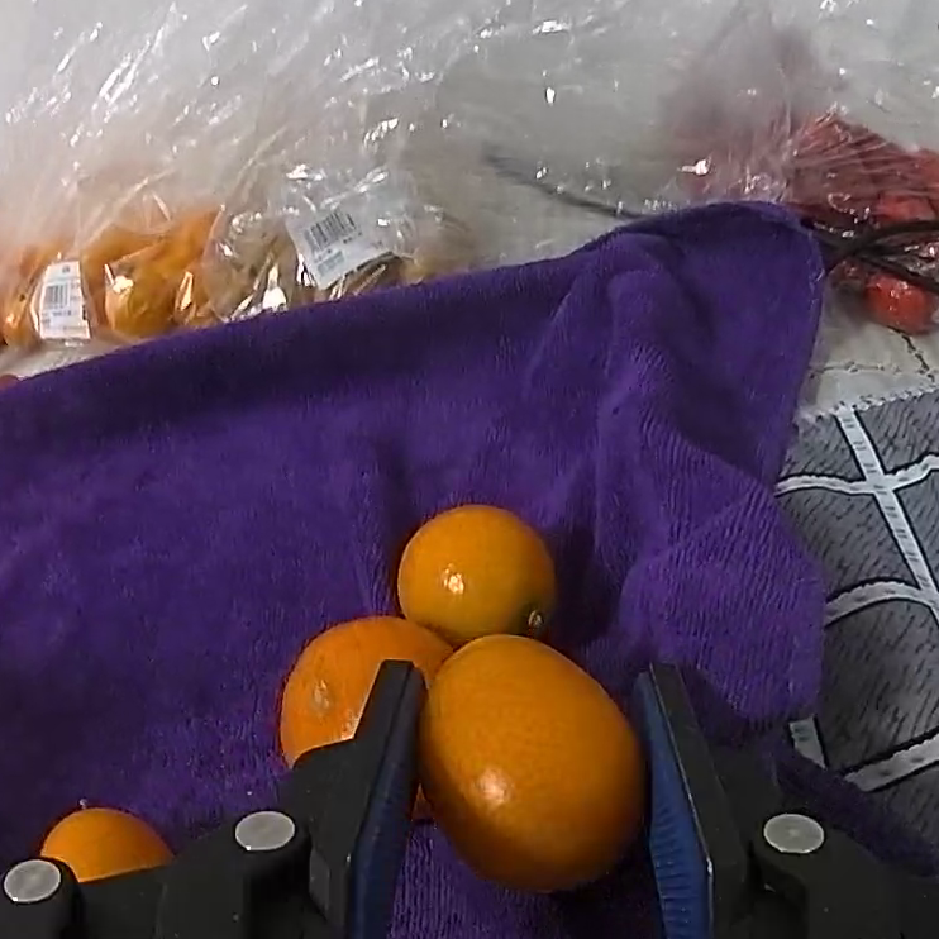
Question: The towel at pixel (x=117, y=543) to the orange at pixel (x=530, y=766), how far?
Answer: 18.2 centimetres

Question: I'm about to grab the orange at pixel (x=530, y=766). How wide is it?
Answer: 2.9 centimetres

Question: What's the depth of the towel at pixel (x=117, y=543) in this frame?
Answer: 22.1 centimetres

